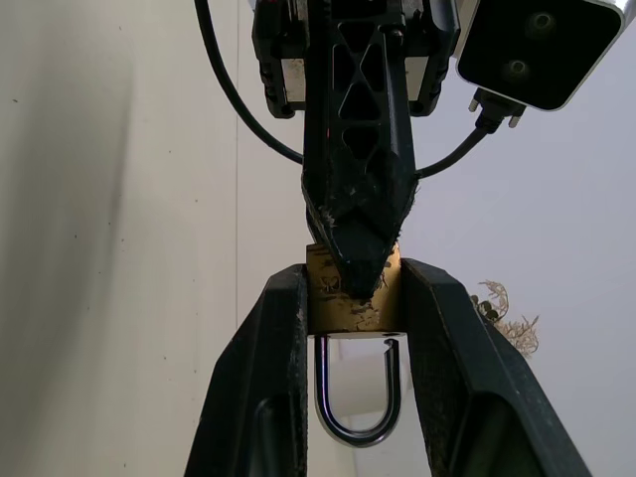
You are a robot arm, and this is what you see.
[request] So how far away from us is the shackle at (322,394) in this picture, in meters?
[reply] Approximately 0.101 m.
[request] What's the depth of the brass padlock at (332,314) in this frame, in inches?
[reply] I'd say 3.4 in.
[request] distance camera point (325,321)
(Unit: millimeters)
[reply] The camera is 88 mm from point (325,321).
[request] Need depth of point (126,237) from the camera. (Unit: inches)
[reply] The depth is 9.7 in.
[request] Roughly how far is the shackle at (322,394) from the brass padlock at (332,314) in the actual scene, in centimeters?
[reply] They're about 2.7 cm apart.
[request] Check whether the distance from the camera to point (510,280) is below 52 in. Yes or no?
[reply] yes
